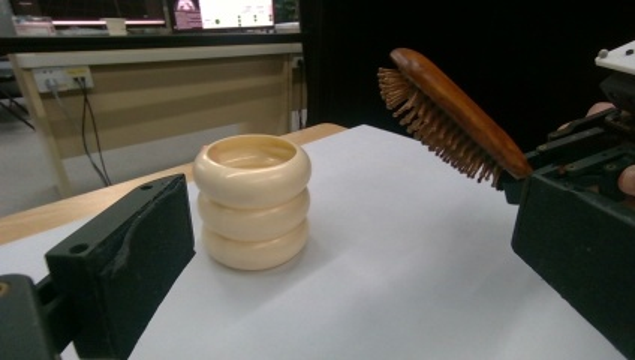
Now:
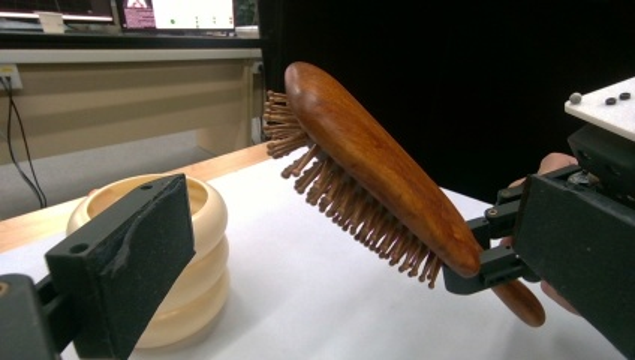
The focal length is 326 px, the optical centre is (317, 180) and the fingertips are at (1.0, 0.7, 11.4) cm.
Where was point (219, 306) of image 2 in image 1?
[302, 245]
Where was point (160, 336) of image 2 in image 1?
[258, 262]
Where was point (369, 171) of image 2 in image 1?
[450, 102]
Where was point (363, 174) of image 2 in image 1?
[447, 104]
